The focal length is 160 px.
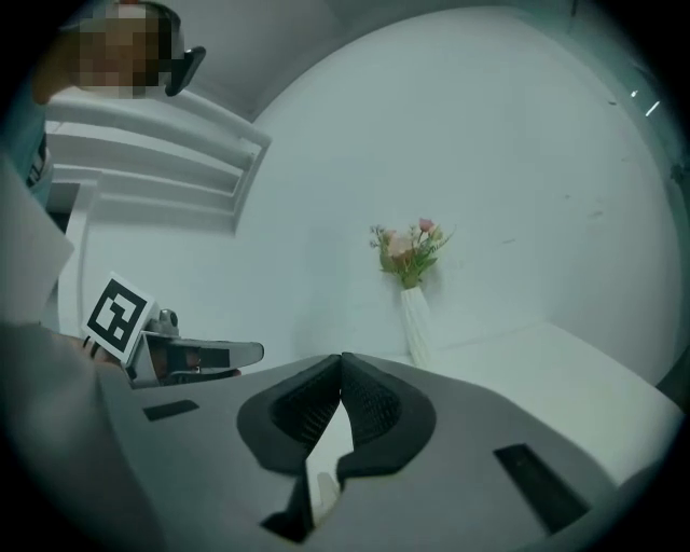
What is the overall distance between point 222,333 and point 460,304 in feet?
3.704

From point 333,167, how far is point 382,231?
371 mm

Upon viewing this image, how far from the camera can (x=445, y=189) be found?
40.3 cm

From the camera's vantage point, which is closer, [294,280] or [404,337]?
[404,337]

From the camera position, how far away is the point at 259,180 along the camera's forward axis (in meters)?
0.853

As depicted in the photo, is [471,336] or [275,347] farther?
[275,347]

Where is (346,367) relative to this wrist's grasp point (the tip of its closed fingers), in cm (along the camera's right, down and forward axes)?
(0.8, 0.8, -0.9)

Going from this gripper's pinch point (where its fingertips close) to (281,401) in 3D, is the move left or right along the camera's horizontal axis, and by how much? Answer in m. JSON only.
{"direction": "left", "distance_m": 0.017}

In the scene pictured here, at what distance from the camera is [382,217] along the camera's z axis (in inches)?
19.78

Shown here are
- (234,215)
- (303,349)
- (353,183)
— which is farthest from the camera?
(234,215)

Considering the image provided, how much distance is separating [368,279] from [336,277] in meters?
0.121

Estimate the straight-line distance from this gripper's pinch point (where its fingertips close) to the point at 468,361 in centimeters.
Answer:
39.7

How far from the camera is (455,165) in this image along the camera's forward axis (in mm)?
381

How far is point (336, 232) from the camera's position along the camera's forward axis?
1.924ft

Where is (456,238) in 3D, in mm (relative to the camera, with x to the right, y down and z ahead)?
(312, -95, 399)

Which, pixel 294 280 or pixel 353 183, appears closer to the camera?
pixel 353 183

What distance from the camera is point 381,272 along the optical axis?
50.9 cm

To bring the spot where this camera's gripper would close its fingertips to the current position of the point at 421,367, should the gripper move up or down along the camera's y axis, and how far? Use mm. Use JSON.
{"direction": "down", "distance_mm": 172}

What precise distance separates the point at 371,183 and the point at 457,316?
1.636 ft

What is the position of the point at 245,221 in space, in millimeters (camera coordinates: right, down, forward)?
(-632, -328, 922)

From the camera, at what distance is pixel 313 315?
2.127 feet

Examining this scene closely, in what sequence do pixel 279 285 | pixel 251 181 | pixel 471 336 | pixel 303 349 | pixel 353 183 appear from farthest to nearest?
pixel 251 181
pixel 279 285
pixel 303 349
pixel 353 183
pixel 471 336

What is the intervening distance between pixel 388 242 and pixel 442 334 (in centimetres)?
31.1

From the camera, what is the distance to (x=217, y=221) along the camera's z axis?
93.1 cm

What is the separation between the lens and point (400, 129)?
0.452 m

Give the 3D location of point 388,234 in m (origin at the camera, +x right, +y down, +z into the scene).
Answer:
(0.114, -0.100, 0.410)

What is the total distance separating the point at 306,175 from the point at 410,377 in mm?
793
